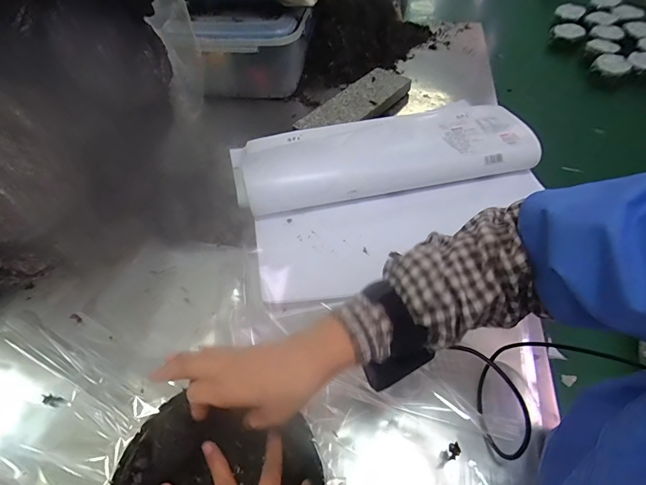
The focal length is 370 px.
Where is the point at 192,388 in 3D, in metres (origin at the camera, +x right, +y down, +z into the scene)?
(-0.116, 0.130, 0.332)

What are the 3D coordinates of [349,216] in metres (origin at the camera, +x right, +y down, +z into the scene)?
(0.043, -0.042, 0.604)

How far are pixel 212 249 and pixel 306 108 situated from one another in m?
0.42

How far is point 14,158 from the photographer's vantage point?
0.47 meters

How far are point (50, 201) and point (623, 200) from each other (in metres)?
0.59

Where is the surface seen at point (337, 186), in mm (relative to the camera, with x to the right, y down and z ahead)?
(24, -92, 617)

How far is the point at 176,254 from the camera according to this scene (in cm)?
59.5

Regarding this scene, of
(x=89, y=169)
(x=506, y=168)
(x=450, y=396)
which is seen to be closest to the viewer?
(x=450, y=396)

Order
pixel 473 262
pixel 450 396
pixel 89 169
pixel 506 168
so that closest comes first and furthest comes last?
pixel 473 262, pixel 450 396, pixel 89 169, pixel 506 168

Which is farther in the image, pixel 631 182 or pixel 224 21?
pixel 224 21

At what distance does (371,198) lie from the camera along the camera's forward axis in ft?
2.06

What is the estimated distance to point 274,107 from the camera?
861mm

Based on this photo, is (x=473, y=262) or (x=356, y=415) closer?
(x=473, y=262)

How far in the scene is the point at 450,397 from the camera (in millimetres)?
441

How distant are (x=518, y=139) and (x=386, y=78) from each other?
1.097 feet

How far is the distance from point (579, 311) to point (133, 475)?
0.40 metres

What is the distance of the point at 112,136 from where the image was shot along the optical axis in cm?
60.6

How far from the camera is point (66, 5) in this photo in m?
0.58

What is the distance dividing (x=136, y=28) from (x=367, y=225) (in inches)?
21.34

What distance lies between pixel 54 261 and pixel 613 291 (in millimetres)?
561

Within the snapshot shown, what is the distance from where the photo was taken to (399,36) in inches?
40.04

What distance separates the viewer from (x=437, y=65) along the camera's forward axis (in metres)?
1.00

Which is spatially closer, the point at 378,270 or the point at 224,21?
the point at 378,270
